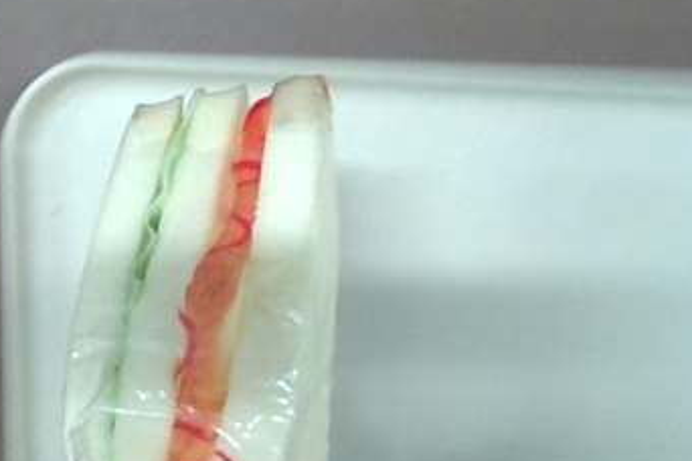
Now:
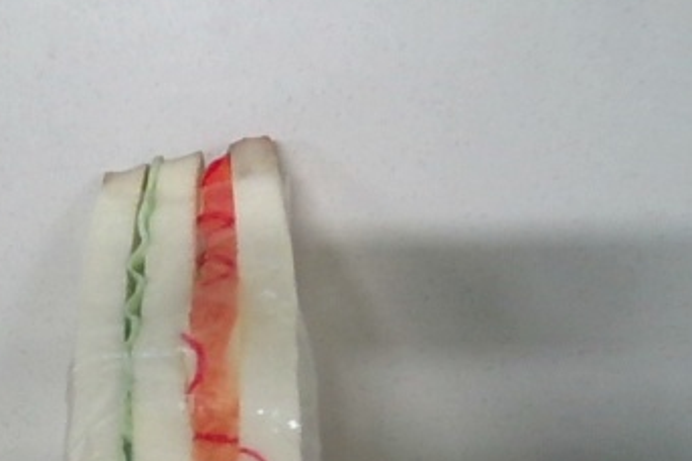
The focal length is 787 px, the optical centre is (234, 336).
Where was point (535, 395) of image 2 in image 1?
[482, 450]
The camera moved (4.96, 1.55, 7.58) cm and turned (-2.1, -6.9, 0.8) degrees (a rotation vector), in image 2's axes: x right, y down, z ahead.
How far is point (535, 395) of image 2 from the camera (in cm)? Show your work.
Match in image 1: (482, 450)
Lens distortion: small
With the camera's turn undone = (482, 450) rotated by (2.1, 6.9, -0.8) degrees = (591, 421)
Shift in x = 591 - 535 = 56 px
Pixels from centre = 591 - 234 = 357 px
Depth = (focal length * move right - pixels from centre * move ahead) / shift = (787 * 4.96 - 357 * 7.58) / 56 = (3903.52 - 2706.06) / 56 = 1197.46 / 56 = 21.4 cm
